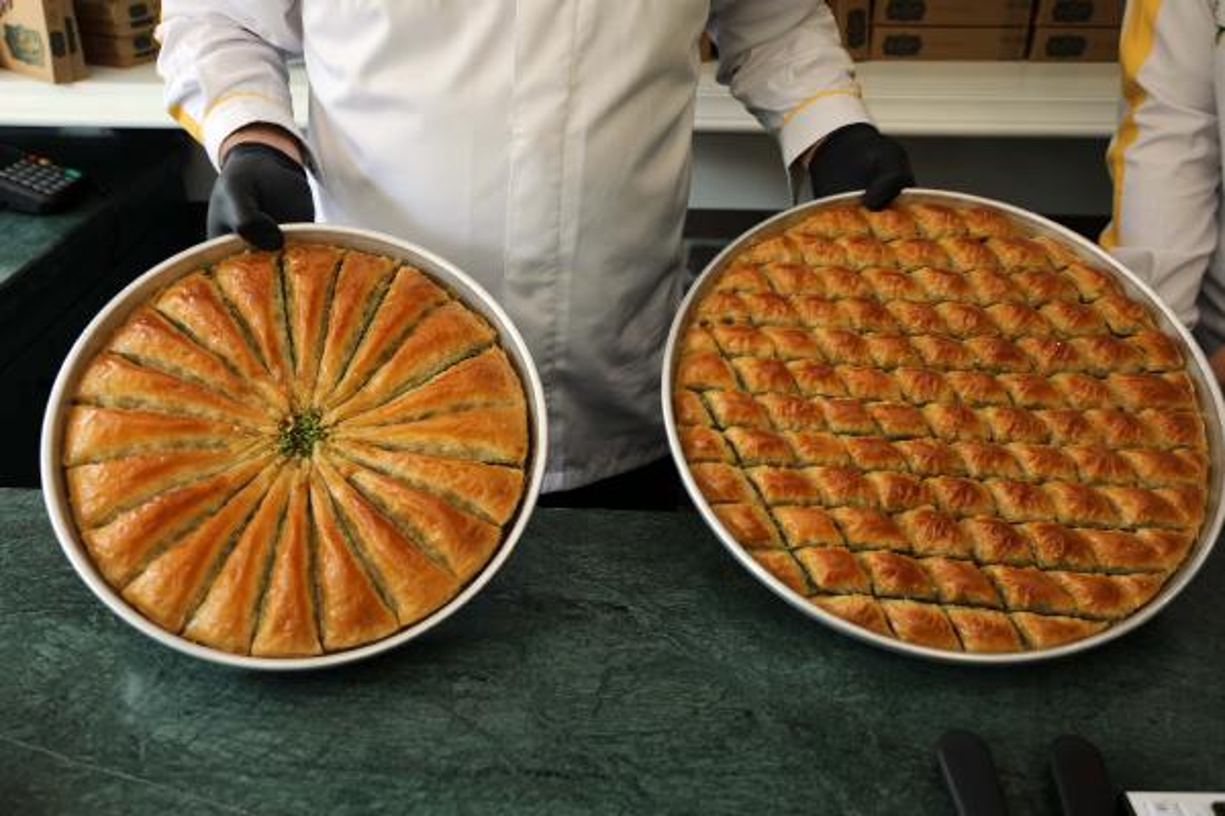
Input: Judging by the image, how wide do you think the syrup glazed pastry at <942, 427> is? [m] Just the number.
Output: 0.44
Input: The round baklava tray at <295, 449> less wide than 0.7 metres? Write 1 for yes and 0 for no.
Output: 1
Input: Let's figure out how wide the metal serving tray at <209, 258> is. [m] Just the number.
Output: 0.39
